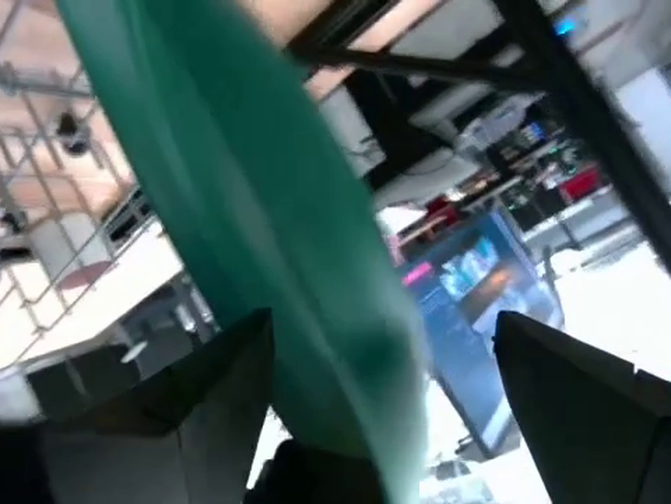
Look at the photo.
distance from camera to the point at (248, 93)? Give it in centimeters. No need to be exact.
12 cm.
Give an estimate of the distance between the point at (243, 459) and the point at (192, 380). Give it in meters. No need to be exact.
0.02 m.
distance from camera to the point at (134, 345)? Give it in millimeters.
3203 mm.
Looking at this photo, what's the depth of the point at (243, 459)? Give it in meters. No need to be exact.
0.08 m.
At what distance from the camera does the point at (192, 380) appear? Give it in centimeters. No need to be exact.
7 cm.
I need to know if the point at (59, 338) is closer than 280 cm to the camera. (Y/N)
Y.
